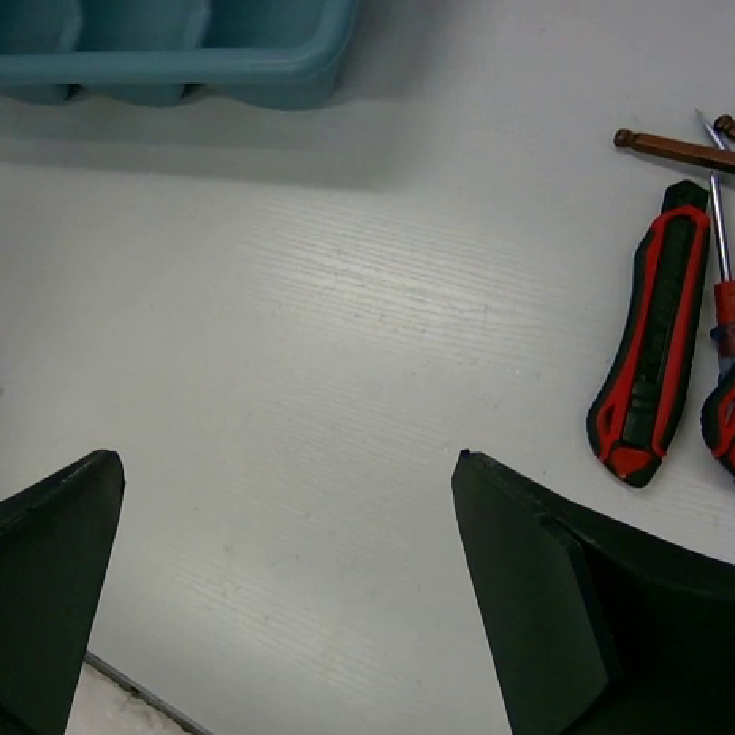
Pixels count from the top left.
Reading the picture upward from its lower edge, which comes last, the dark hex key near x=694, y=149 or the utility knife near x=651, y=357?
the dark hex key

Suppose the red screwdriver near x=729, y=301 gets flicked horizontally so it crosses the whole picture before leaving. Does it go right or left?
left

